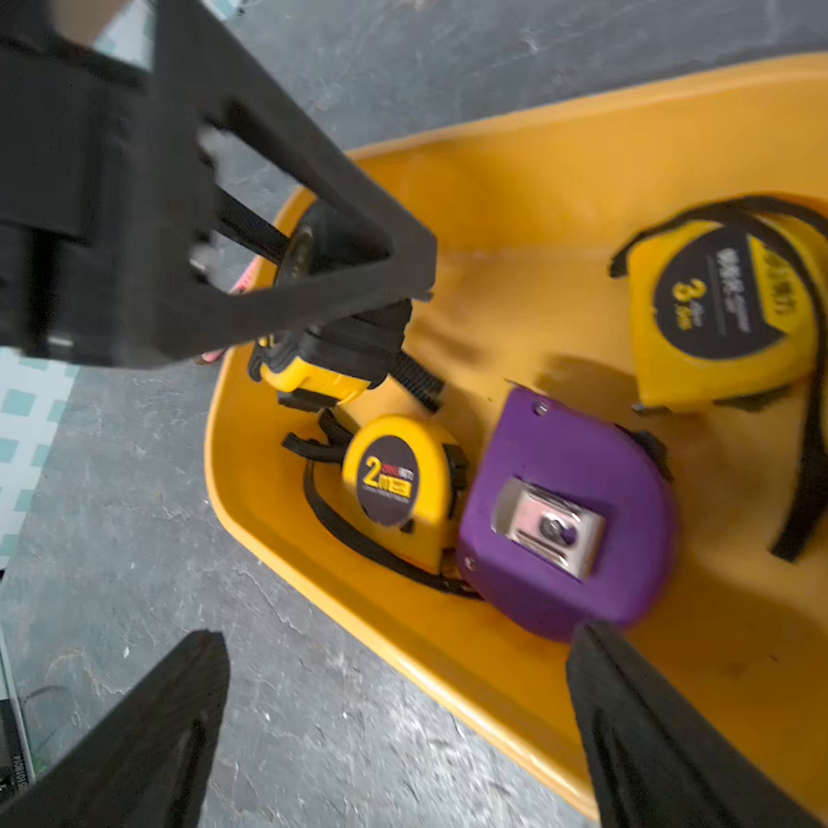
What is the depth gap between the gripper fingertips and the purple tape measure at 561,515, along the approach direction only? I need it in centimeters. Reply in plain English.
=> Approximately 5.5 cm.
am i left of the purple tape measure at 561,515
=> yes
